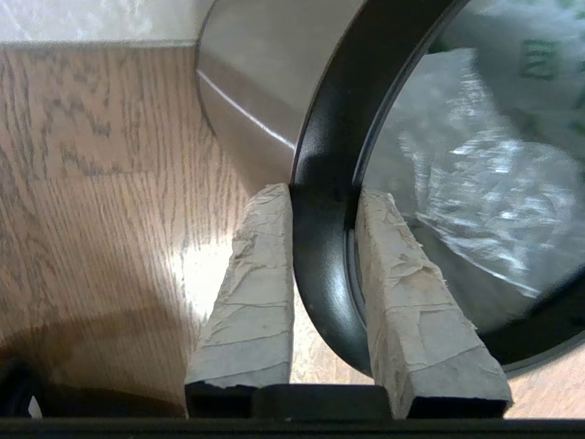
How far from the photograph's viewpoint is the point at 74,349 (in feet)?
1.686

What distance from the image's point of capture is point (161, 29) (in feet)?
1.268

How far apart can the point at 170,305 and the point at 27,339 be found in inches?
7.08

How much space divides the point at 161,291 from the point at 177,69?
27.5 cm

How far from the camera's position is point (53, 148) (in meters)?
0.406

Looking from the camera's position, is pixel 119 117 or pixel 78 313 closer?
pixel 119 117

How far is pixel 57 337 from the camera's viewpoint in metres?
0.499

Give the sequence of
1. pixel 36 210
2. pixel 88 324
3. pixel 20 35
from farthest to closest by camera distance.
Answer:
pixel 88 324 > pixel 36 210 > pixel 20 35

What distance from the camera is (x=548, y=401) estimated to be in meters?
0.835

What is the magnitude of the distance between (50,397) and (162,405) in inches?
6.03

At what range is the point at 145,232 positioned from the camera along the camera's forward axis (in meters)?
0.470

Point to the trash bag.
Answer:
(484, 182)

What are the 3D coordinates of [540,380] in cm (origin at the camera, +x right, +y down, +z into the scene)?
(50.9, 33.1, 79.6)

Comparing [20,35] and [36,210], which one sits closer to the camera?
[20,35]

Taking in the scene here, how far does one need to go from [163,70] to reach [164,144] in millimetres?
77

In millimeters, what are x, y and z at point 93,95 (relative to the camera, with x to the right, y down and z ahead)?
(-203, -126, 395)

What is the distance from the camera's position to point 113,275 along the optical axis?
0.482 m

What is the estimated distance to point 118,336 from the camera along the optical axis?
522mm
